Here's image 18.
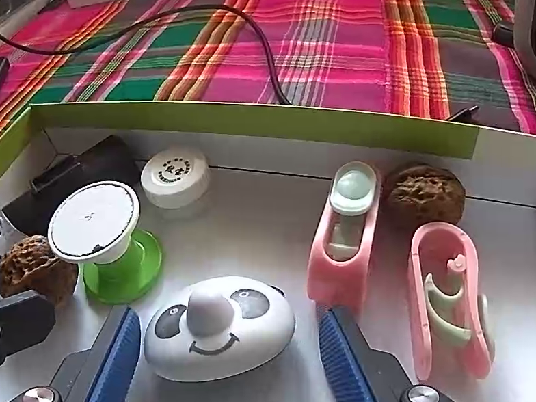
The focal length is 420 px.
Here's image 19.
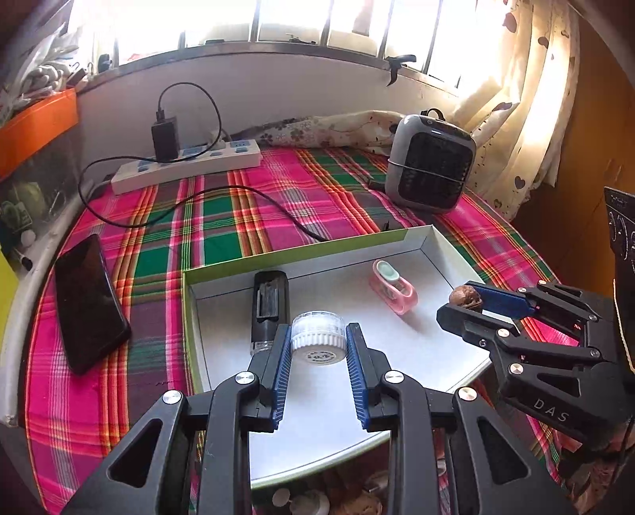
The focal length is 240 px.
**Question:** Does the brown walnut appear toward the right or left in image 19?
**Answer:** right

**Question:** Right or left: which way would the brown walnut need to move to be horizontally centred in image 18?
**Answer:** right

